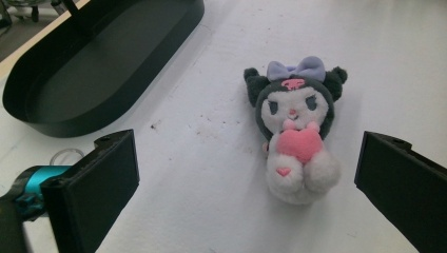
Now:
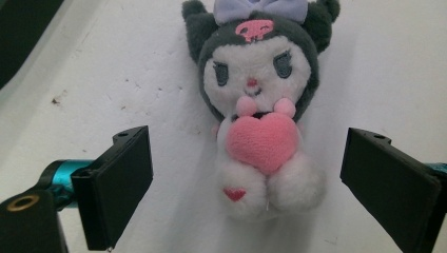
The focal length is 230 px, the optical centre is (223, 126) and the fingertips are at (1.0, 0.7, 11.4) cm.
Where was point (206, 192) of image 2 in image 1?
[255, 191]
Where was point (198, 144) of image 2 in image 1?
[250, 159]
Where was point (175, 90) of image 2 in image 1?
[234, 123]
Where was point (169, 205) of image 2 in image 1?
[228, 199]
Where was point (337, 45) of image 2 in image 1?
[349, 101]
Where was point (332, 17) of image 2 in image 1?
[342, 80]
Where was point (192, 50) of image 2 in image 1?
[250, 96]
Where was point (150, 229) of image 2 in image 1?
[213, 215]
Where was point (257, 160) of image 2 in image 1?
[297, 151]
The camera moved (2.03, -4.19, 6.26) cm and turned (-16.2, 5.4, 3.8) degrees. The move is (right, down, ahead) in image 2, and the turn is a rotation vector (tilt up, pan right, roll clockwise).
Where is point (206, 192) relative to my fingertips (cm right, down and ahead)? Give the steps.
In image 1: (255, 191)
Lens distortion: small
With the camera's turn undone = (255, 191) rotated by (16.2, -5.4, -3.8) degrees = (234, 123)
Shift in y = 123 - 192 = -69 px
Pixels from centre = 123 - 126 = -3 px
Depth = (focal length * move down - pixels from centre * move ahead) / shift = (230 * (-4.19) - (-3) * 6.26) / (-69) = (-963.7 - (-18.78)) / (-69) = -944.92 / (-69) = 13.7 cm
Right of the camera = (x - centre x) * depth / focal length = (206 - 223) * 13.7 / 230 = -1.0 cm
Down from the camera = (y - centre y) * depth / focal length = (192 - 126) * 13.7 / 230 = 3.9 cm
From the fingertips = (right, down, depth) - fingertips = (-1.0, 3.9, 13.7) - (1.0, 0.7, 11.4) = (-2.0, 3.2, 2.3) cm
Is that point where the fingertips would close? no
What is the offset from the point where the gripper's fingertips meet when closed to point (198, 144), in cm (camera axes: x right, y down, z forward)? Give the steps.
In image 1: (250, 159)
Lens distortion: small
With the camera's turn undone = (250, 159) rotated by (16.2, -5.4, -3.8) degrees = (228, 92)
Shift in y = 92 - 144 = -52 px
Pixels from centre = 92 - 126 = -34 px
Depth = (focal length * move down - pixels from centre * move ahead) / shift = (230 * (-4.19) - (-34) * 6.26) / (-52) = (-963.7 - (-212.84)) / (-52) = -750.86 / (-52) = 14.4 cm
Right of the camera = (x - centre x) * depth / focal length = (198 - 223) * 14.4 / 230 = -1.6 cm
Down from the camera = (y - centre y) * depth / focal length = (144 - 126) * 14.4 / 230 = 1.1 cm
From the fingertips = (right, down, depth) - fingertips = (-1.6, 1.1, 14.4) - (1.0, 0.7, 11.4) = (-2.6, 0.4, 3.0) cm
Is that point where the fingertips would close? no
